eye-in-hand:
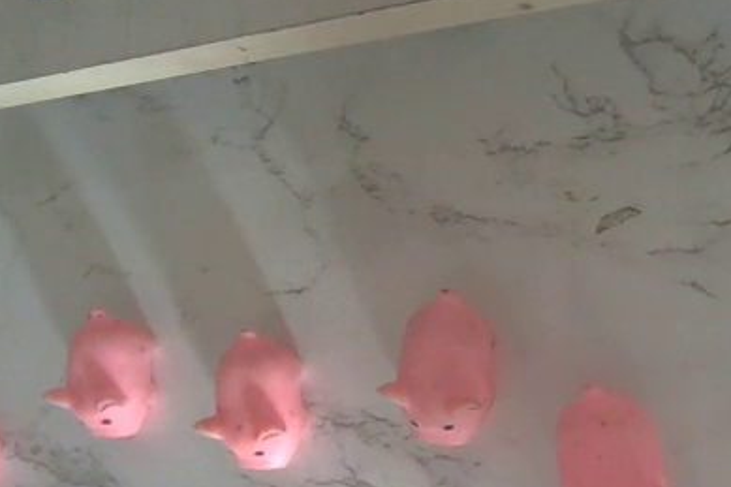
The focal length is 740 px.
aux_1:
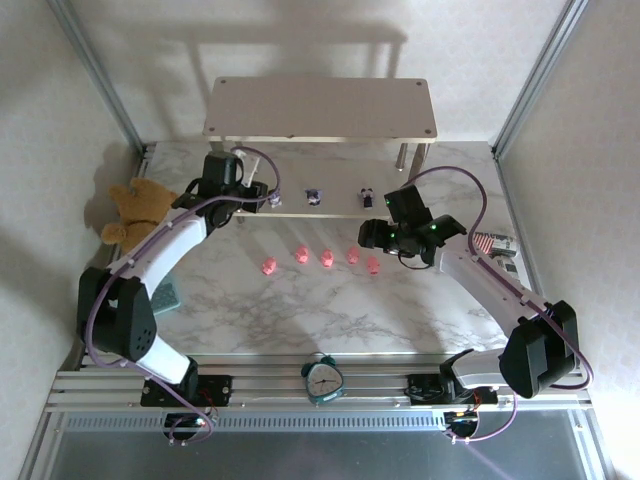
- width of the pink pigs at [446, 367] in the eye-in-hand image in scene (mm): 32
